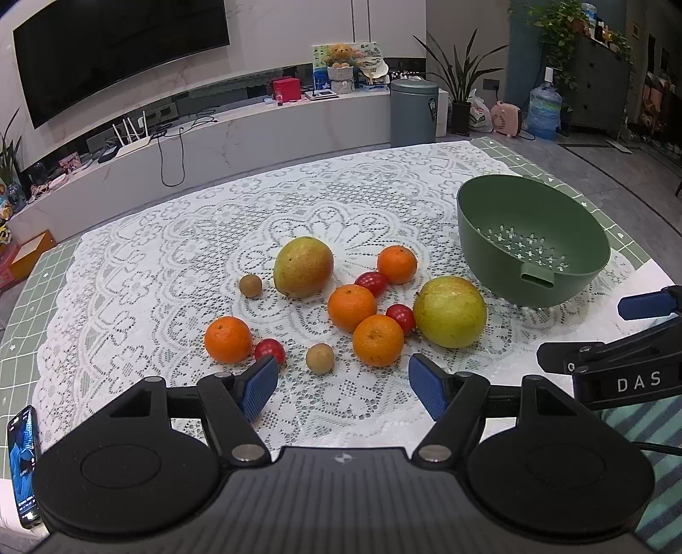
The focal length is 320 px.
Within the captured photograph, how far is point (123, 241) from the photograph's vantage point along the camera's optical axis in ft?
1.553

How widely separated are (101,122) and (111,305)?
164.5 cm

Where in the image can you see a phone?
[24,452]

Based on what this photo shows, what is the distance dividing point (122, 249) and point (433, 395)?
0.551 meters

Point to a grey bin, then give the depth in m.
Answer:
[414, 113], 1.413 m

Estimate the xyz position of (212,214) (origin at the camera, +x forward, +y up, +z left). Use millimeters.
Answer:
(501, 120, 221)

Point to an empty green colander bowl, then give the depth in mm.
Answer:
(593,252), 297 mm

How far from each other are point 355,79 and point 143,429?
196.3cm

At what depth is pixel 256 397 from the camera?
0.359 feet

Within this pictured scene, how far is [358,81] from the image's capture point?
1.588m

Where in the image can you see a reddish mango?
[303, 266]

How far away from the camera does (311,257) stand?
0.320 metres

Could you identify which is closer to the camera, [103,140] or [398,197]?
[398,197]

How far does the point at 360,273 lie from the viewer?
0.374 m

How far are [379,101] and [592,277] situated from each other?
1619 mm

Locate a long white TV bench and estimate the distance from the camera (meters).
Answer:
[213,141], 1.386 meters

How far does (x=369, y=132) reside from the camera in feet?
5.384

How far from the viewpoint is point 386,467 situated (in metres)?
0.057

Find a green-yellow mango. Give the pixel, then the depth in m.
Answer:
(450,311), 0.257 m

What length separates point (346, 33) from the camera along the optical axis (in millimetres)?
1414

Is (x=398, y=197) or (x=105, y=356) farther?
(x=398, y=197)

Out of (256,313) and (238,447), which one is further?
(256,313)

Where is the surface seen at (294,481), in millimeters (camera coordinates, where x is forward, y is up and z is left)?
(52, -38, 9)
